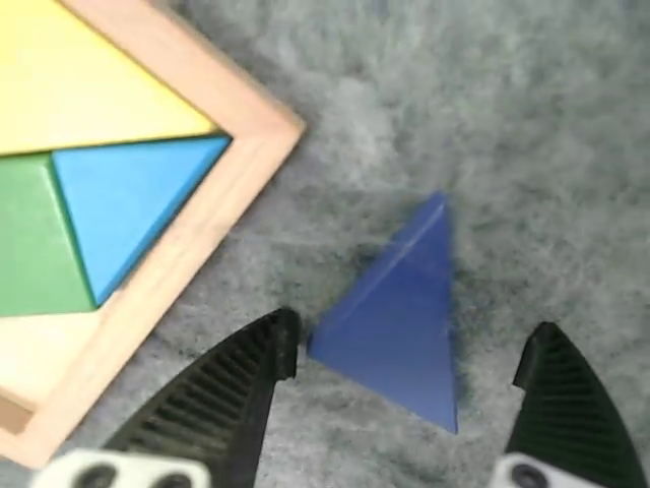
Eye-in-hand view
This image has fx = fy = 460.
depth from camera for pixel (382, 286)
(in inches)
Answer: Approximately 4.4 inches
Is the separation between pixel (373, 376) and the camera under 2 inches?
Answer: Nope
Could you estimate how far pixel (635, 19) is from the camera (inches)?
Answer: Approximately 3.5 inches
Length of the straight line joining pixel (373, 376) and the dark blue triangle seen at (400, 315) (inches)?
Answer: Approximately 0.8 inches
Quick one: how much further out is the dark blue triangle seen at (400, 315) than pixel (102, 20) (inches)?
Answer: Approximately 1.3 inches
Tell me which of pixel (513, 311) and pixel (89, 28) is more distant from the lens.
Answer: Pixel (513, 311)
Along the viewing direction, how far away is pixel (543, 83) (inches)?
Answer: Approximately 3.7 inches
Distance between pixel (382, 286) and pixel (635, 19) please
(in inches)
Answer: Approximately 3.0 inches
